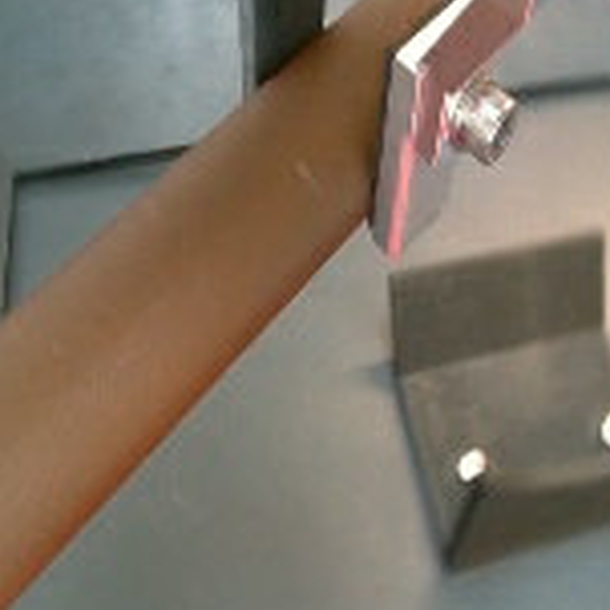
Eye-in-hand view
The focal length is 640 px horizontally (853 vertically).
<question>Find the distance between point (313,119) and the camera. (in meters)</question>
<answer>0.146 meters</answer>
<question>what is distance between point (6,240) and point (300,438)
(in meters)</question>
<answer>0.194 meters</answer>
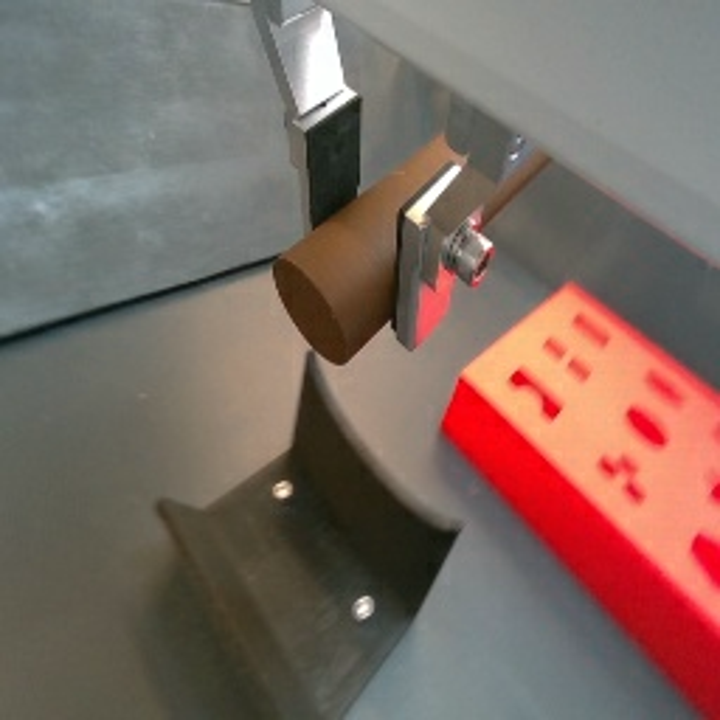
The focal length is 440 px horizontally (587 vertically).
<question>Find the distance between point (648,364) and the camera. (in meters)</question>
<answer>0.427 meters</answer>
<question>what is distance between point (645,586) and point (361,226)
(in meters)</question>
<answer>0.280 meters</answer>
